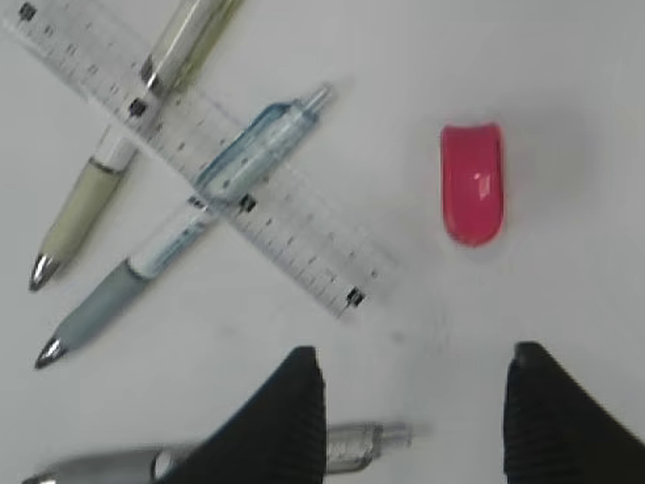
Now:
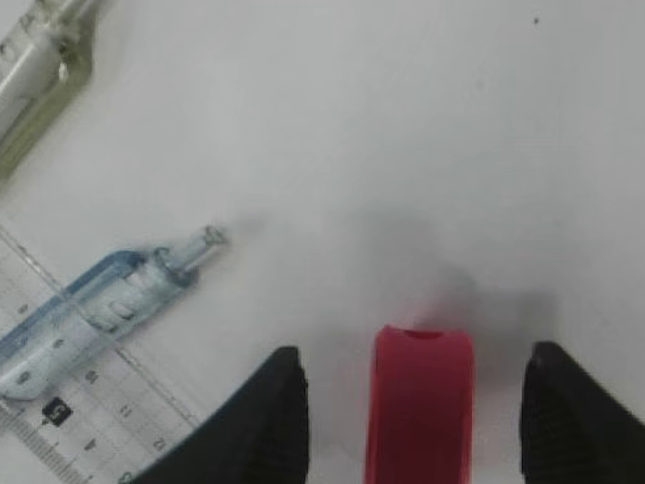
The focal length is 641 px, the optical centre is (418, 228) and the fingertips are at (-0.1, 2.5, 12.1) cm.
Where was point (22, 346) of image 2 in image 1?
[224, 166]
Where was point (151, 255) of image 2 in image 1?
[292, 103]
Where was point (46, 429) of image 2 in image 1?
[242, 215]
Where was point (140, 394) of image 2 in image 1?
[296, 188]
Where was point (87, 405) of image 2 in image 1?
[265, 197]
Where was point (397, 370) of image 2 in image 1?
[455, 145]
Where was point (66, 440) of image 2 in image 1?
[254, 220]
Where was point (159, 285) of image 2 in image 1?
[299, 120]
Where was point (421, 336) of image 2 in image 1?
[468, 128]
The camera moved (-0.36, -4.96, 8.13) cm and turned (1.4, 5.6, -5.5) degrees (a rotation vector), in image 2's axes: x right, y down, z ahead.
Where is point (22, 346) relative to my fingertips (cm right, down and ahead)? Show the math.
Same point in image 1: (224, 166)
Lens distortion: small
Corrected for the turn = (224, 166) rotated by (-1.4, -5.6, 5.5) degrees = (160, 158)
Shift in y = 158 - 346 = -188 px
Pixels from centre = 158 - 228 = -70 px
Depth = (focal length * move down - pixels from centre * move ahead) / shift = (641 * (-4.96) - (-70) * 8.13) / (-188) = (-3179.36 - (-569.1)) / (-188) = -2610.26 / (-188) = 13.9 cm
Right of the camera = (x - centre x) * depth / focal length = (22 - 418) * 13.9 / 641 = -8.6 cm
Down from the camera = (y - centre y) * depth / focal length = (346 - 228) * 13.9 / 641 = 2.6 cm
Offset = (right, down, depth) - fingertips = (-8.6, 2.6, 13.9) - (-0.1, 2.5, 12.1) = (-8.5, 0.1, 1.8) cm
Between the fingers? no
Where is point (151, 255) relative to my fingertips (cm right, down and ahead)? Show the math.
Same point in image 1: (292, 103)
Lens distortion: small
Corrected for the turn = (292, 103) rotated by (-1.4, -5.6, 5.5) degrees = (239, 102)
Shift in y = 102 - 255 = -153 px
Pixels from centre = 102 - 228 = -126 px
Depth = (focal length * move down - pixels from centre * move ahead) / shift = (641 * (-4.96) - (-126) * 8.13) / (-153) = (-3179.36 - (-1024.38)) / (-153) = -2154.98 / (-153) = 14.1 cm
Right of the camera = (x - centre x) * depth / focal length = (151 - 418) * 14.1 / 641 = -5.9 cm
Down from the camera = (y - centre y) * depth / focal length = (255 - 228) * 14.1 / 641 = 0.6 cm
Offset = (right, down, depth) - fingertips = (-5.9, 0.6, 14.1) - (-0.1, 2.5, 12.1) = (-5.8, -1.9, 2.0) cm
Between the fingers? no
